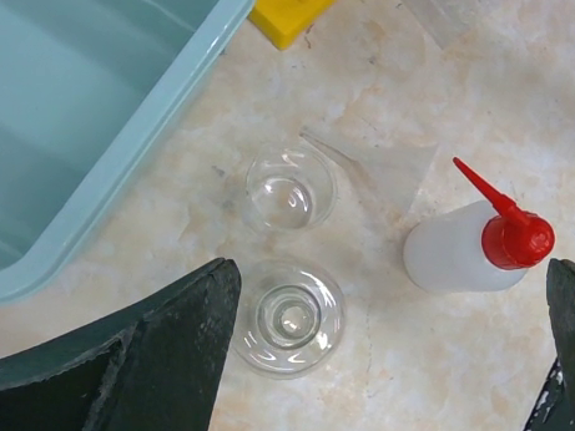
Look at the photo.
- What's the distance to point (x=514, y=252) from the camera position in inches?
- 11.1 inches
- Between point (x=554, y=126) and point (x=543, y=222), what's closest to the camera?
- point (x=543, y=222)
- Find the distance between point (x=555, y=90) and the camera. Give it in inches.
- 18.0 inches
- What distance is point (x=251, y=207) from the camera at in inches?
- 16.1 inches
